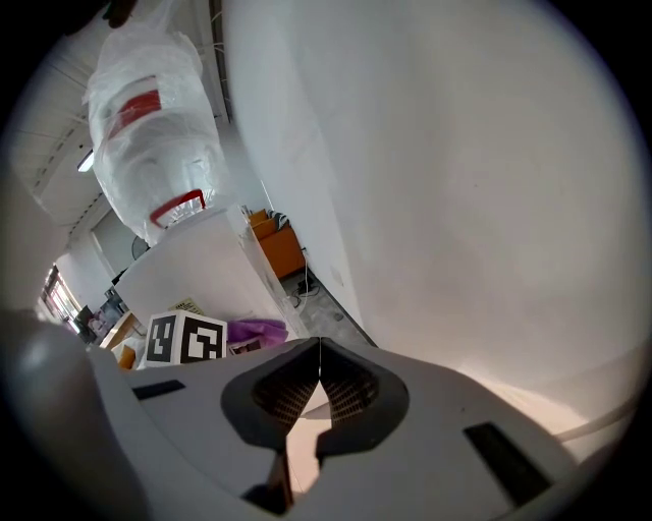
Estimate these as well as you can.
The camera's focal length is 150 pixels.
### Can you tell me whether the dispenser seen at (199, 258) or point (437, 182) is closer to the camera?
point (437, 182)

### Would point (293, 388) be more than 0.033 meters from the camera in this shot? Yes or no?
Yes

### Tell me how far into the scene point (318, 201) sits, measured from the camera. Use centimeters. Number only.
56.5

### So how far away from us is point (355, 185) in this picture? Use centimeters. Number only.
33.0

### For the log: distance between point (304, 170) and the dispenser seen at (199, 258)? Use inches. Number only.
19.6

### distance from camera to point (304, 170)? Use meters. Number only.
0.537

